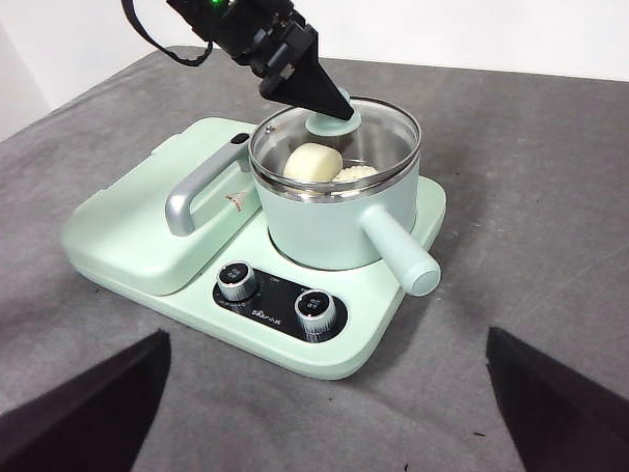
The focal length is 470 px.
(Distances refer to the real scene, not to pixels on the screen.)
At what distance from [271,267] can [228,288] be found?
5.2 cm

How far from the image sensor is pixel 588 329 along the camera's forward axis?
1.327 ft

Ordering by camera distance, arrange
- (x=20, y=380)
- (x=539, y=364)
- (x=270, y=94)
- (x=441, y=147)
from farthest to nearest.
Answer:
(x=441, y=147), (x=20, y=380), (x=270, y=94), (x=539, y=364)

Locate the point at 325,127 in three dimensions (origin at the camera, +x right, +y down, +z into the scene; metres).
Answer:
(0.010, -0.104, 0.443)

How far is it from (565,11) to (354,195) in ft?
1.740

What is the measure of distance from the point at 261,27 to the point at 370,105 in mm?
136

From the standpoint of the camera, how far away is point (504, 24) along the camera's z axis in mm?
721

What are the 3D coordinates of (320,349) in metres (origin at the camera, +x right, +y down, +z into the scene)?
(0.005, 0.090, 0.372)

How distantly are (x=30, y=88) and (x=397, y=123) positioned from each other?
4.863ft

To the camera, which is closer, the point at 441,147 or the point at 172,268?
the point at 172,268

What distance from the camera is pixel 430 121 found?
2.257ft

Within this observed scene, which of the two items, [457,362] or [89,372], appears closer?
[89,372]

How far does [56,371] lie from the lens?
0.470 m

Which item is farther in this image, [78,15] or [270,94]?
[78,15]

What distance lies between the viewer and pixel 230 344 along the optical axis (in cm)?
45.7

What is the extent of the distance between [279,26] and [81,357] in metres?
0.368

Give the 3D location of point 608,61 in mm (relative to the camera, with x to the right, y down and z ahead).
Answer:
(434, -257, 678)

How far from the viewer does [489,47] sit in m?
0.753

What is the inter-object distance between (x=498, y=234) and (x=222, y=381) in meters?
0.321

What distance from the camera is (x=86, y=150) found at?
788mm

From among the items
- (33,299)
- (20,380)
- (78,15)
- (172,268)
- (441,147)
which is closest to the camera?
(172,268)

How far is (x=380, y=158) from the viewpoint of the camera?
46.2 centimetres

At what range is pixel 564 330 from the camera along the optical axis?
0.409 meters
